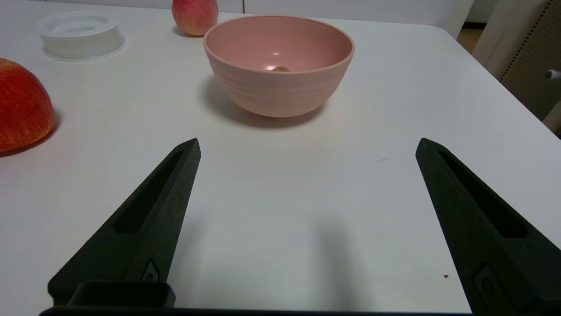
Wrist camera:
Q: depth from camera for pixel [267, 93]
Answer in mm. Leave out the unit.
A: 252
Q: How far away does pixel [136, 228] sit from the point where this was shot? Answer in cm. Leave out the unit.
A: 8.0
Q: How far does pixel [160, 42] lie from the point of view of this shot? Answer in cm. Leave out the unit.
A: 45.2
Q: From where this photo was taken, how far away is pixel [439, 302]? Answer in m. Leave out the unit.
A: 0.178
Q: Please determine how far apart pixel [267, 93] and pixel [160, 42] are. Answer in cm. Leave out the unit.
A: 30.0
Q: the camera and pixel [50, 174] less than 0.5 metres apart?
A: Yes.
